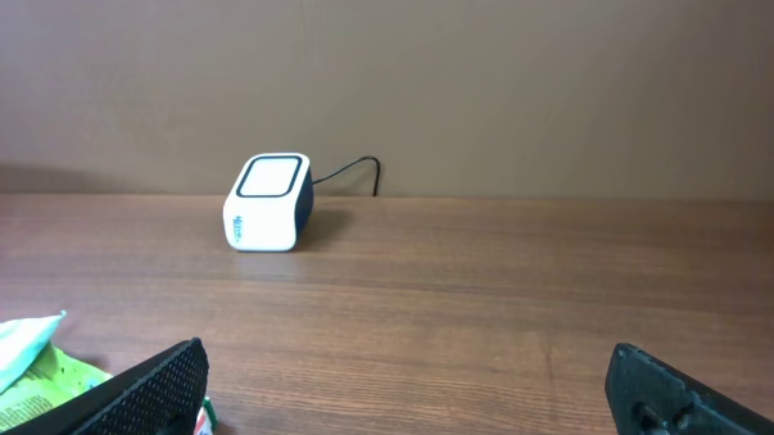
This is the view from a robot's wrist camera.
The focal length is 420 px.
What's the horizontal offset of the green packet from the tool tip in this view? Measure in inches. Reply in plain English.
10.3 inches left, more or less.
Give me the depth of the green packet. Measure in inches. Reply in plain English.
It's roughly 12.2 inches from the lens.
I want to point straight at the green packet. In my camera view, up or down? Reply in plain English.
I'd say down.
